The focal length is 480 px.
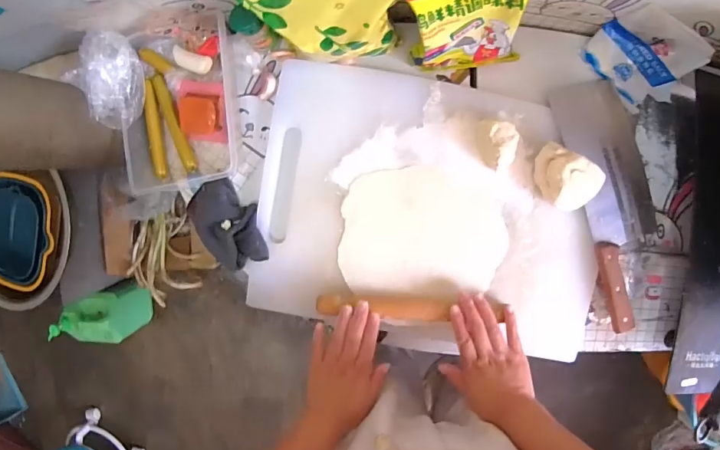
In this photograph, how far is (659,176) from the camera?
0.550 metres

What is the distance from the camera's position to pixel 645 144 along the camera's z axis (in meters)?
0.551

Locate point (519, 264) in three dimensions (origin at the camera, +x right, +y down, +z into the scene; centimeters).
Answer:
(19.7, 4.5, 56.0)

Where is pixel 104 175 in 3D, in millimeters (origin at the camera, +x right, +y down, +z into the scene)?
(-629, -143, 1050)

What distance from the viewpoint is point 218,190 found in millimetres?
577

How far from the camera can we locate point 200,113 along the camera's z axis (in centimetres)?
55.3

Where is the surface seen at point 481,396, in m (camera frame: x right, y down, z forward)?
(0.139, 0.192, 0.501)

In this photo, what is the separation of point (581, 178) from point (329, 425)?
40.5cm

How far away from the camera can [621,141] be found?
0.541m

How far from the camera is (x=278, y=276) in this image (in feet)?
1.883

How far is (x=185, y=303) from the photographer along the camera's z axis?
1299 millimetres

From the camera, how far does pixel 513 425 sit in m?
0.464

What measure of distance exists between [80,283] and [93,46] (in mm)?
765

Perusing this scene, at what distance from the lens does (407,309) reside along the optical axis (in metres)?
0.569

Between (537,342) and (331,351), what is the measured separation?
26.3cm
